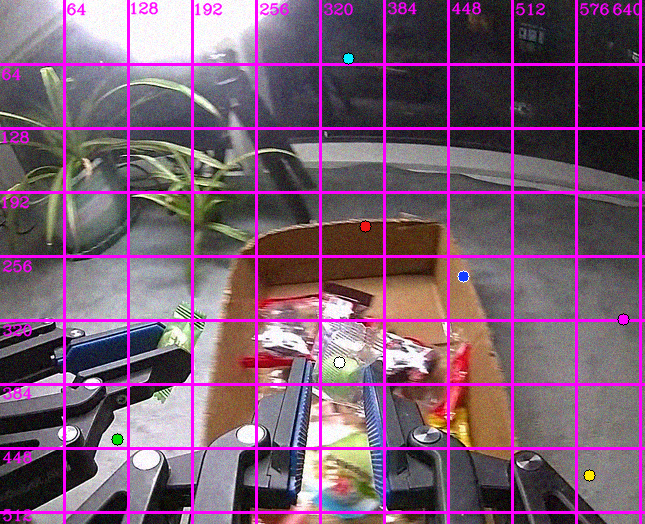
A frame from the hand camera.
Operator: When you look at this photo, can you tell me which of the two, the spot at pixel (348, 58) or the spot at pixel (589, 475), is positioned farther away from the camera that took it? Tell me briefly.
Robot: My answer is the spot at pixel (348, 58).
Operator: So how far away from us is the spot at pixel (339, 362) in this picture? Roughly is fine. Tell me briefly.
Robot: Depth: 11cm.
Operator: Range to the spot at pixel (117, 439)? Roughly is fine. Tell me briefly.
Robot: About 23cm.
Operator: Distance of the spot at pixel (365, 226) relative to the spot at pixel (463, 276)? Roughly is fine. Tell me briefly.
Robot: Straight line: 9cm.
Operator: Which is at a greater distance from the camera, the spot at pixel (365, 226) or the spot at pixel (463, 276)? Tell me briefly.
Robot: The spot at pixel (365, 226) is farther.
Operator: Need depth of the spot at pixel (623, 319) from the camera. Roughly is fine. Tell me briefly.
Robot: Somewhere near 24cm.
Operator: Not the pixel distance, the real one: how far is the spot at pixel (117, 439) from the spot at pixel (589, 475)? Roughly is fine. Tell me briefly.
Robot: Estimated: 39cm.
